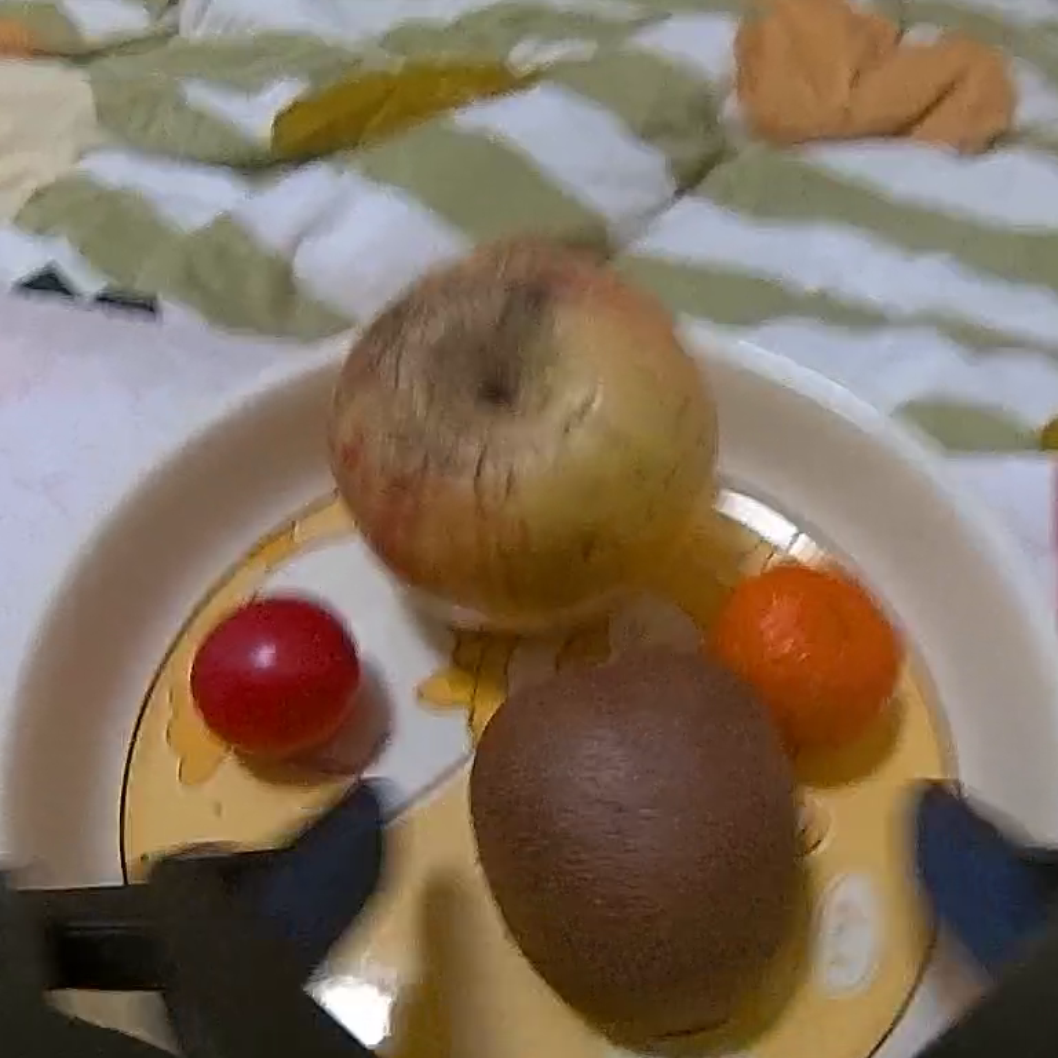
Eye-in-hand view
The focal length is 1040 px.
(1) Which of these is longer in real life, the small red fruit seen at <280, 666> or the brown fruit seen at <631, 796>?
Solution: the brown fruit
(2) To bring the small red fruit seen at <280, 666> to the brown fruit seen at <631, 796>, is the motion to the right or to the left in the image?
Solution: right
